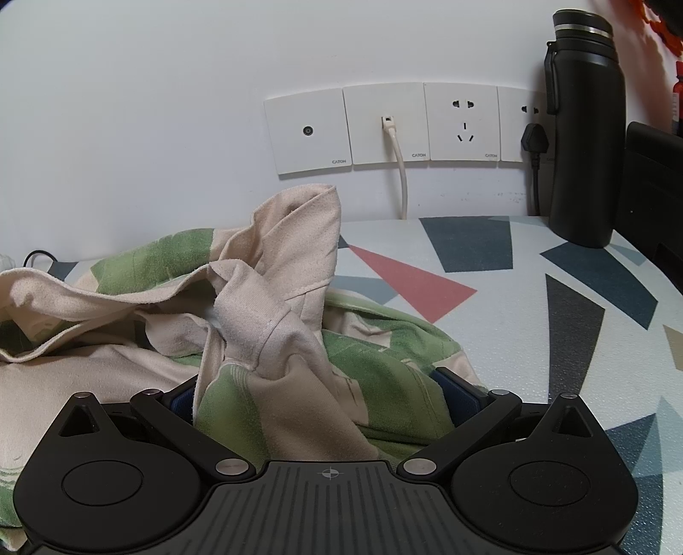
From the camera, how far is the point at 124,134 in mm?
Roughly 318 mm from the viewpoint.
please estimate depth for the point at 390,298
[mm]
The camera is 237 mm from the point at 390,298.
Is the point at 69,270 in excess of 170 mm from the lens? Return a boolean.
true
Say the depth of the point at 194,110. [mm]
The camera is 308 mm from the point at 194,110.
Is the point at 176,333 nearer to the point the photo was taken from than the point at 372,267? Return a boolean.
true
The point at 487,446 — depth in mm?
I'd say 67 mm.
